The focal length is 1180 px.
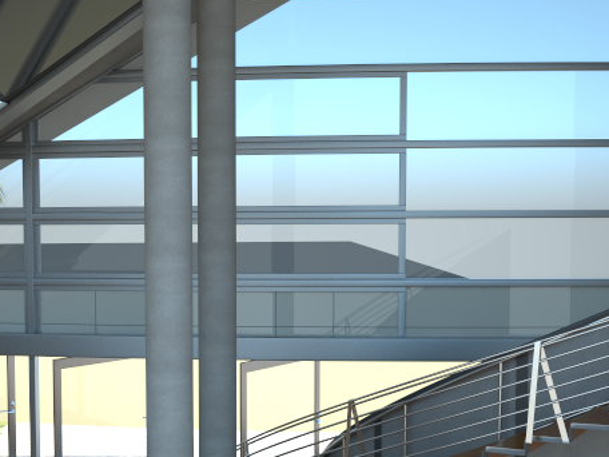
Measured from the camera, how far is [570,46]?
15.6 meters

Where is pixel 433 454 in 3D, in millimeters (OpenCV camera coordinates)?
(1241, 2179, 11368)

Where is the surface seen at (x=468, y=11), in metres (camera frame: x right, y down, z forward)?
(2.06, -2.73, 15.50)

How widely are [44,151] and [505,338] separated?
655 cm

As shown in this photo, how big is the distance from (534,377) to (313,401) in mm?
7809

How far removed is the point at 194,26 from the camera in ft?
51.3

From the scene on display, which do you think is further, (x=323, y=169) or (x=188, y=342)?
(x=323, y=169)

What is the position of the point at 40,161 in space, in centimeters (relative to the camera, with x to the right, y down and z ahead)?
(-356, -91, 1594)

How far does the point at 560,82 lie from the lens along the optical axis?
1553 cm

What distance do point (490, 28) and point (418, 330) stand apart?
12.9 feet

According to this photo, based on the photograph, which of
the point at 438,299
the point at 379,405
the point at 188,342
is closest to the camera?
the point at 188,342

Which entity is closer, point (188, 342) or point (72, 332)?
point (188, 342)

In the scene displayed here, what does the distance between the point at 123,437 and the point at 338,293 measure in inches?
152

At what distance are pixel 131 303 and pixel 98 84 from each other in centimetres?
294

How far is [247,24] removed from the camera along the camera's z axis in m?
15.6

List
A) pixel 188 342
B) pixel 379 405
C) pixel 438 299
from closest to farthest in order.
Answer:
pixel 188 342 < pixel 438 299 < pixel 379 405

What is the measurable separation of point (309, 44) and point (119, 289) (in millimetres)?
4048

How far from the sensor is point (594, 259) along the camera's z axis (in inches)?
613

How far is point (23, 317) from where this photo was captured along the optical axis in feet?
52.4

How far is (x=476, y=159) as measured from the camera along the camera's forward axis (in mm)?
15471

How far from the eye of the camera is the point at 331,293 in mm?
15481

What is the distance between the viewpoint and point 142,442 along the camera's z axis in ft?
55.7

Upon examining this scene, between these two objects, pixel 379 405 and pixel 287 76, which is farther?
pixel 379 405
